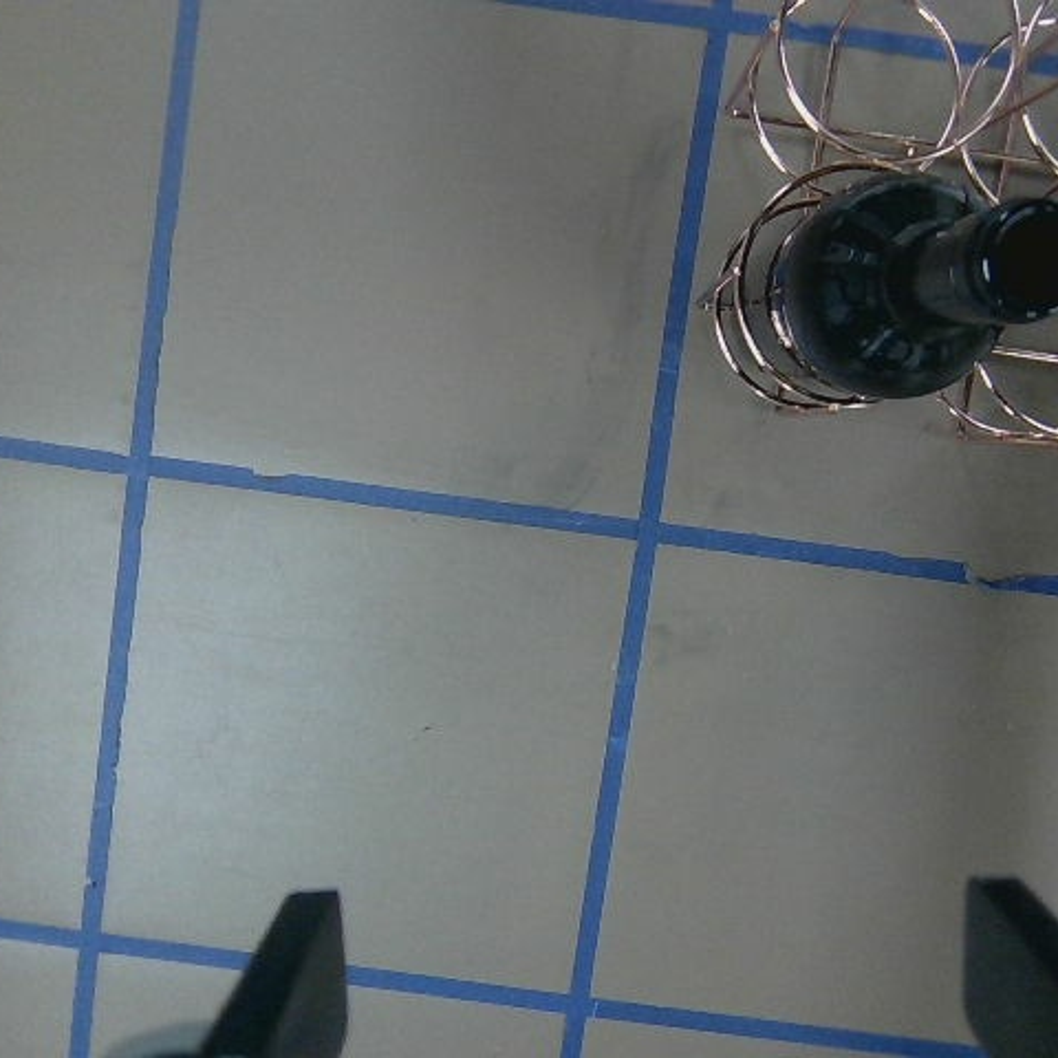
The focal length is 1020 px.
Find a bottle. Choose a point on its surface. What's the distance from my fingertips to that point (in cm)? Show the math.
Where the fingertips would meet: pixel (648, 905), depth ~ 16.0 cm
Bottle: pixel (898, 287), depth ~ 29.1 cm
Ahead = object depth - fingertip depth = 29.1 - 16.0 = 13.1 cm
Right of the fingertips ~ 8.0 cm
Down from the fingertips ~ -12.7 cm
Distance = sqrt(ahead**2 + right**2 + down**2) = sqrt(13.1**2 + 8.0**2 + (-12.7)**2) = 19.9 cm
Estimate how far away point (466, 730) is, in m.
0.497
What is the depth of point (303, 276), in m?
0.479
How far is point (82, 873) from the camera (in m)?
0.503
